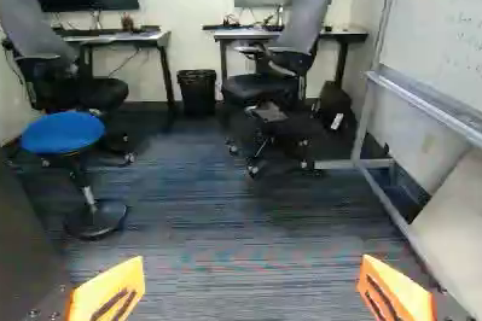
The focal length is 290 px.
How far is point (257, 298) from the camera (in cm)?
119.5
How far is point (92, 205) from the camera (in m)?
1.462
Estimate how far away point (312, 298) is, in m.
1.209
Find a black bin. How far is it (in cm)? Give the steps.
Location: (198, 82)
Edge pixels: (196, 70), (196, 116)
Size in the image = 116 - 70 = 46 px
Actual size ≈ 41.7 cm
Depth = focal length · actual size / size in the image = 290 · 41.7 / 46 = 262.9 cm
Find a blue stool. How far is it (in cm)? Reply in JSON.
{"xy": [58, 138], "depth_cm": 118.3}
